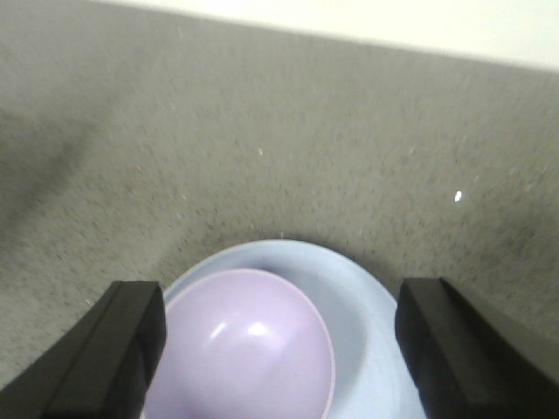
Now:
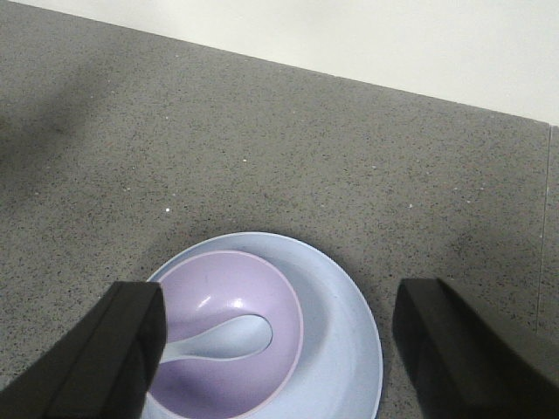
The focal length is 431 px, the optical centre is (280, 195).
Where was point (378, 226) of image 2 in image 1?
[420, 223]
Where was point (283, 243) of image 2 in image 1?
[308, 252]
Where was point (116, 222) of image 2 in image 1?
[123, 232]
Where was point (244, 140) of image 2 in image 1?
[260, 128]
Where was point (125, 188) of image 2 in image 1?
[131, 192]
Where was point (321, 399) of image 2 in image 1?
out of view
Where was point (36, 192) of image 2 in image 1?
[37, 202]
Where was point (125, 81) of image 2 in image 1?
[126, 67]
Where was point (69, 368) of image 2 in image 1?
on the gripper
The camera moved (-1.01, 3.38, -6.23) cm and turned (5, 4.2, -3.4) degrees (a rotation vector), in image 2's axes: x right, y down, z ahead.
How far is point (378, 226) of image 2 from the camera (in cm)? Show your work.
Same point in image 1: (420, 223)
Lens distortion: small
With the camera's turn undone = (420, 223) rotated by (-5, -4.2, 3.4) degrees = (384, 267)
Shift in y = 267 - 226 = 41 px
Pixels from centre = 267 - 195 = 72 px
Depth = (focal length * move down - pixels from centre * move ahead) / shift = (431 * 3.38 - 72 * (-6.23)) / 41 = (1456.78 - (-448.56)) / 41 = 1905.34 / 41 = 46.5 cm
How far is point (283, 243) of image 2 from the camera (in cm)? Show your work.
Same point in image 1: (308, 252)
Lens distortion: small
With the camera's turn undone = (308, 252) rotated by (-5, -4.2, 3.4) degrees = (272, 291)
Shift in y = 291 - 243 = 48 px
Pixels from centre = 291 - 195 = 96 px
Depth = (focal length * move down - pixels from centre * move ahead) / shift = (431 * 3.38 - 96 * (-6.23)) / 48 = (1456.78 - (-598.08)) / 48 = 2054.86 / 48 = 42.8 cm
